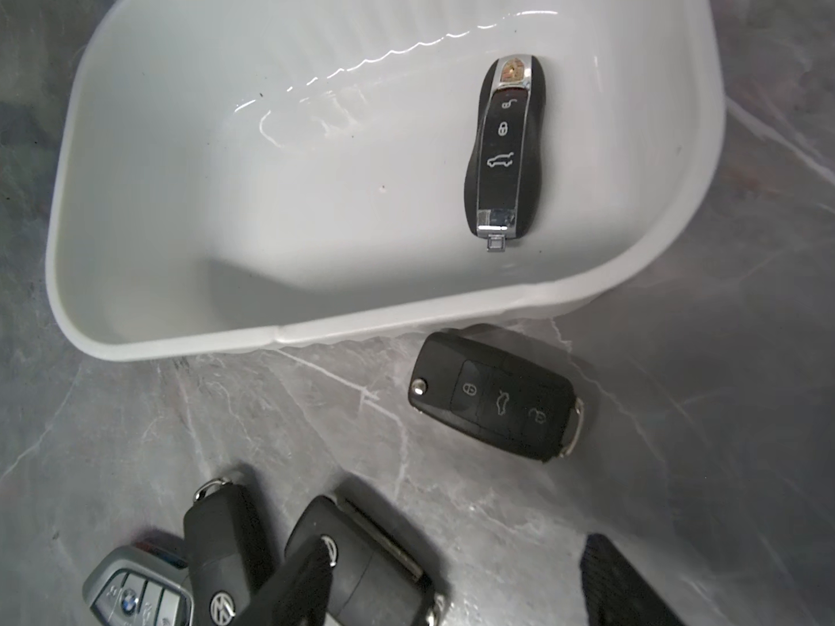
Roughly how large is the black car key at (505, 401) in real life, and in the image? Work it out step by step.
Real span ≈ 7.0 cm
Edges: (414, 366), (580, 430)
Apparent span = √((580 − 414)² + (430 − 366)²) = 178 px
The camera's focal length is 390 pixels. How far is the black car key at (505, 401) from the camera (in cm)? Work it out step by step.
Distance = focal length × real span / apparent span = 390 × 7.0 / 178 = 15.3 cm
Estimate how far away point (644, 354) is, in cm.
15.2
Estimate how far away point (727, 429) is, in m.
0.140
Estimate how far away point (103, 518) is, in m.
0.214
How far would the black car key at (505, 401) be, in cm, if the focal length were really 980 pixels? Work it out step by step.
Distance = focal length × real span / apparent span = 980 × 7.0 / 178 = 38.5 cm
